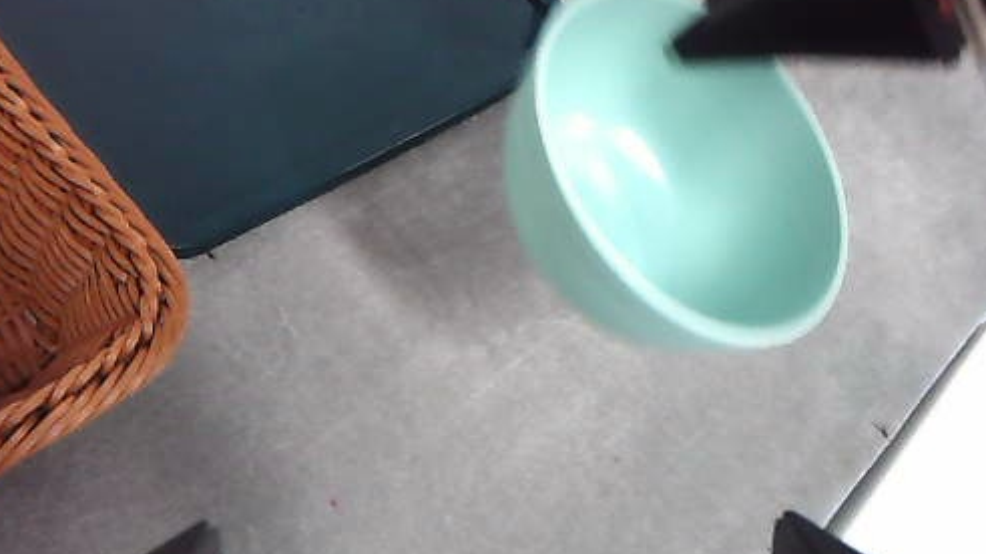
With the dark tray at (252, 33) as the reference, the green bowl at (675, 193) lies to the right in the picture.
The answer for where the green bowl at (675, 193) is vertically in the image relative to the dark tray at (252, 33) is down.
